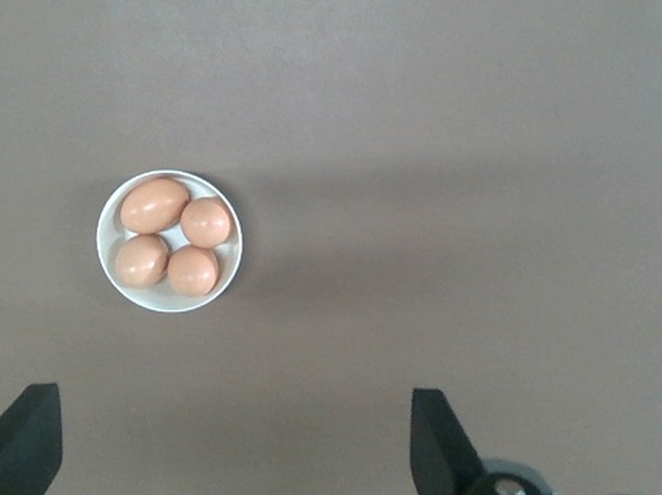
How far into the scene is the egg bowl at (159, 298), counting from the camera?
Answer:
Looks like 19.8 inches.
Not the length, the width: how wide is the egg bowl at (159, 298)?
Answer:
Probably around 4.8 inches.
